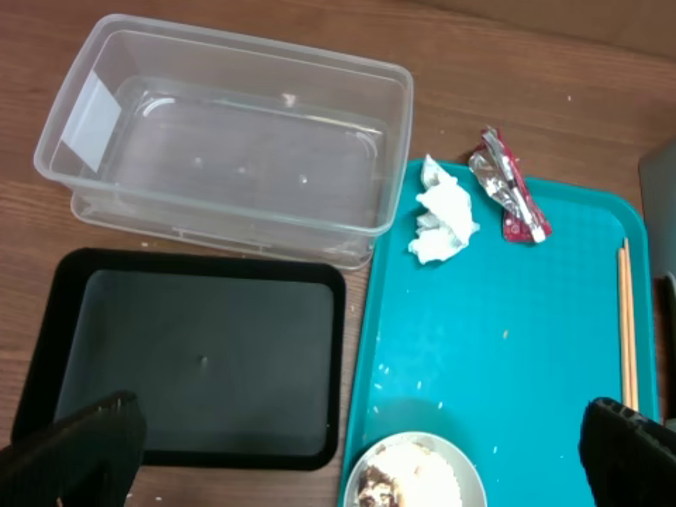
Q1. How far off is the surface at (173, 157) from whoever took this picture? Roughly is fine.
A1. It's roughly 52cm from the lens.

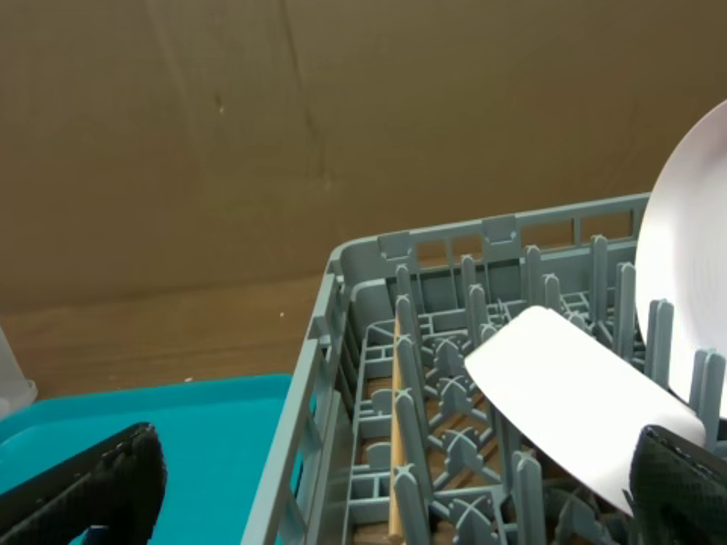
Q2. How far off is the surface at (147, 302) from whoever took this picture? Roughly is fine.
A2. It's roughly 68cm from the lens.

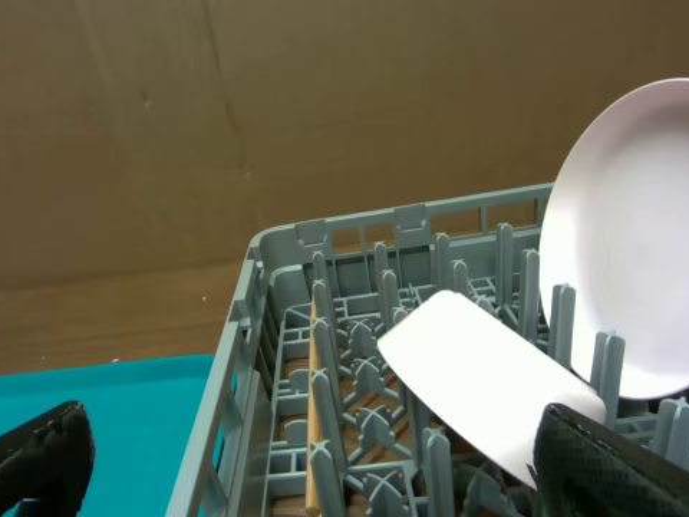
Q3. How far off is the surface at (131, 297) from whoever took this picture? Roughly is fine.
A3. It's roughly 58cm from the lens.

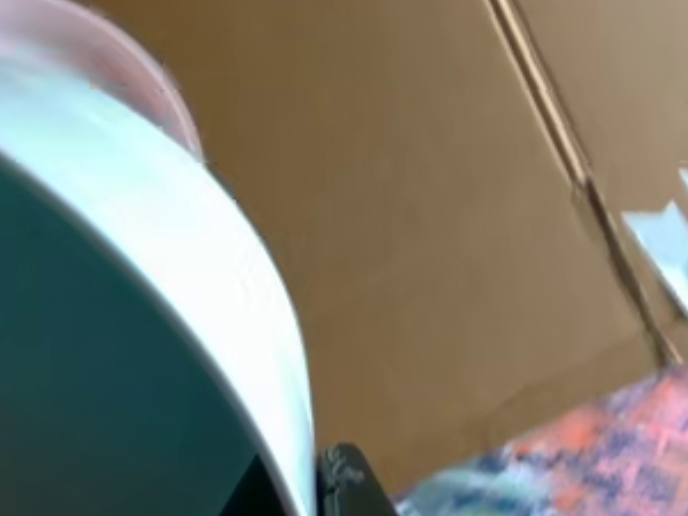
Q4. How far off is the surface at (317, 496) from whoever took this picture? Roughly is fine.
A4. It's roughly 8cm from the lens.

